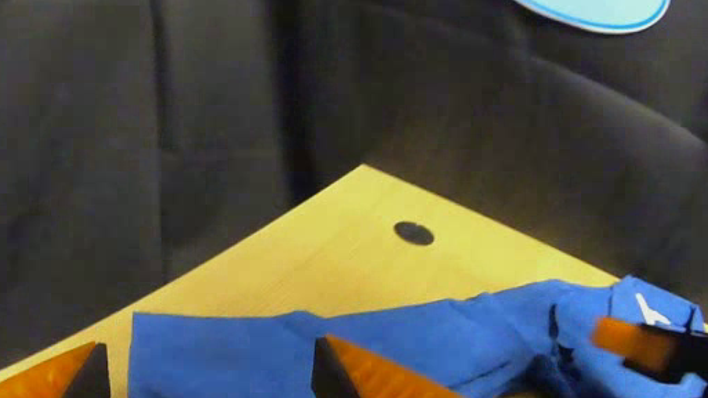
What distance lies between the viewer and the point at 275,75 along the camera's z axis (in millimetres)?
721

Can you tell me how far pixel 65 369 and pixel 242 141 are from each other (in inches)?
26.84

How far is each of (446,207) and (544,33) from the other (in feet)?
1.012

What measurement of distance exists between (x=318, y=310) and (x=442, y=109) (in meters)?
0.393

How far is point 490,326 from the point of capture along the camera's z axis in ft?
1.384

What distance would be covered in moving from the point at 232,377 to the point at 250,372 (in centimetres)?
1.5

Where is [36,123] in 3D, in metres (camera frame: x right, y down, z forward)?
(-0.435, -0.125, 0.491)

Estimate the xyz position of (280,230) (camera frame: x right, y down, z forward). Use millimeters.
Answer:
(-79, 39, 477)

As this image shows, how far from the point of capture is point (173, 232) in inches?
29.96

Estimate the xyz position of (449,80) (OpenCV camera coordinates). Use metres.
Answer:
(0.145, -0.186, 0.608)

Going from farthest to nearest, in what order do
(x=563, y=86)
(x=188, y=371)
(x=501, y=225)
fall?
1. (x=501, y=225)
2. (x=563, y=86)
3. (x=188, y=371)

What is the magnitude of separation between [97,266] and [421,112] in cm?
60.1

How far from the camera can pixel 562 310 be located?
1.425 feet

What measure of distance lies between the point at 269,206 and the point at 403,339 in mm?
521

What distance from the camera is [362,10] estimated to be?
2.005 feet

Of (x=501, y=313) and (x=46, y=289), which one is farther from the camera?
(x=46, y=289)

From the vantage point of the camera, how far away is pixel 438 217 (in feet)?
1.978

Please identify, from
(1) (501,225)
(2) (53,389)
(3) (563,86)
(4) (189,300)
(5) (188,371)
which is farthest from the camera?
(1) (501,225)

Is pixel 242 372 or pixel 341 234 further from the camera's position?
pixel 341 234

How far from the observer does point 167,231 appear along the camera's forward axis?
75.1 centimetres

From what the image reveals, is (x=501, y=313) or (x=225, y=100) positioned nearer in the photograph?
(x=501, y=313)

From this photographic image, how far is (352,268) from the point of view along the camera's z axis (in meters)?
0.451

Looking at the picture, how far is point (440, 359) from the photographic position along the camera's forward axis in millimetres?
366
